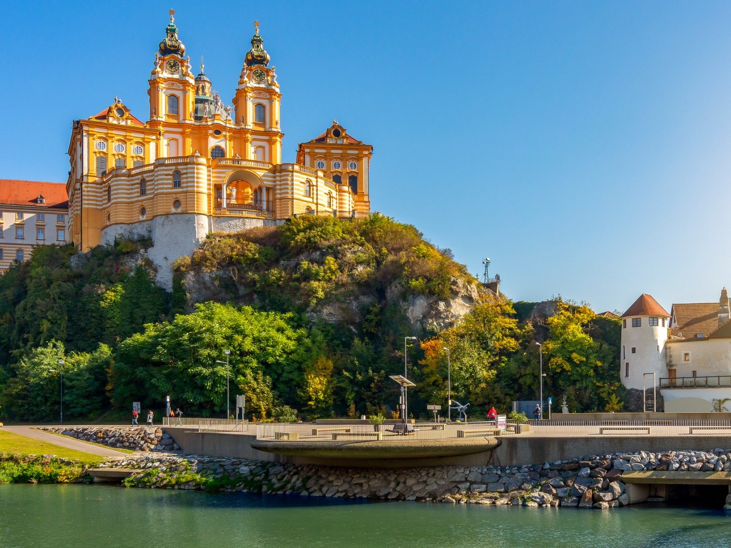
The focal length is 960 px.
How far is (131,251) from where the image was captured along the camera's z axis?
259 feet

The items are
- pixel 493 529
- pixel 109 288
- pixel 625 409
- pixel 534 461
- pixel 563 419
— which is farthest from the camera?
pixel 109 288

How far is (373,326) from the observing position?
233 feet

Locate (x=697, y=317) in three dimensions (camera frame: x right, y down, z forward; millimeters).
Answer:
(22325, 2918, 63729)

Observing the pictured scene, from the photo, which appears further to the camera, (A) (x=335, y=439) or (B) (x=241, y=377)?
(B) (x=241, y=377)

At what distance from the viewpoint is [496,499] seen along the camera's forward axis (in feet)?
129

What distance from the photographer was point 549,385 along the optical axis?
6285 centimetres

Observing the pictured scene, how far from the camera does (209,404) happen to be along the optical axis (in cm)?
6265

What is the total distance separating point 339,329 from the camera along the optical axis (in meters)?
70.7

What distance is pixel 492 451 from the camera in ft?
136

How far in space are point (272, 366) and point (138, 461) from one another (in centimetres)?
1630

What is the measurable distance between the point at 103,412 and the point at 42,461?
16124 mm

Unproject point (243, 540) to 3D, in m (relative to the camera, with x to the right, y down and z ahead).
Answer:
(-4.28, 9.40, 33.89)

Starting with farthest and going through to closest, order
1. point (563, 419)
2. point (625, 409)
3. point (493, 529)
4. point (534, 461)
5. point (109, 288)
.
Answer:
point (109, 288)
point (625, 409)
point (563, 419)
point (534, 461)
point (493, 529)

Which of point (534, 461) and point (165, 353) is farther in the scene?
point (165, 353)

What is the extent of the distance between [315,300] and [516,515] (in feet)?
121

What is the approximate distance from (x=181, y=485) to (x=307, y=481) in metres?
6.77

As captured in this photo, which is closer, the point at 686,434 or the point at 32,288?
the point at 686,434

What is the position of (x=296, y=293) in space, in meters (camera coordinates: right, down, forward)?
(-5.26, 1.45, 72.94)

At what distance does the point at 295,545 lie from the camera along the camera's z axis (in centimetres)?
3271

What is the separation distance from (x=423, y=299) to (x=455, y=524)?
3513 centimetres

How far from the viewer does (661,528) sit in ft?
110

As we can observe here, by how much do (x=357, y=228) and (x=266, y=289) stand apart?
9458 millimetres
